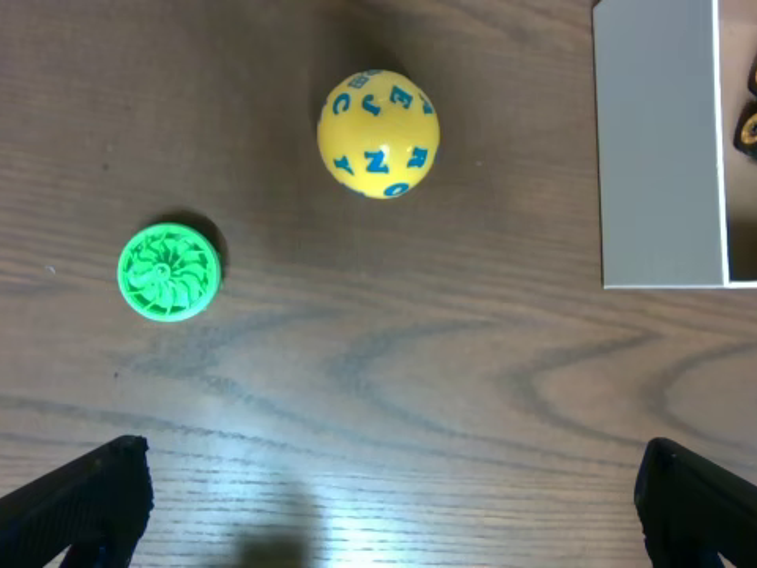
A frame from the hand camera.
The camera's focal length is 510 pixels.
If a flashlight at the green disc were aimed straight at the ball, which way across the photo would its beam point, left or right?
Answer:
Right
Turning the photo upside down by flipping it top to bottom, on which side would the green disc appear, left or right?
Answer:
Left
